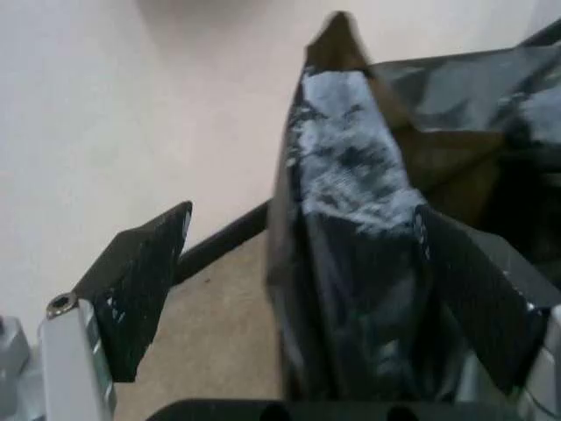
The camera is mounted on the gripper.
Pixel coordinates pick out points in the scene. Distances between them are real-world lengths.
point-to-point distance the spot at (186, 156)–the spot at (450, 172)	16.1 inches
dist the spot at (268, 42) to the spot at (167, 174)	9.5 inches
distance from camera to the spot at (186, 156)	19.4 inches
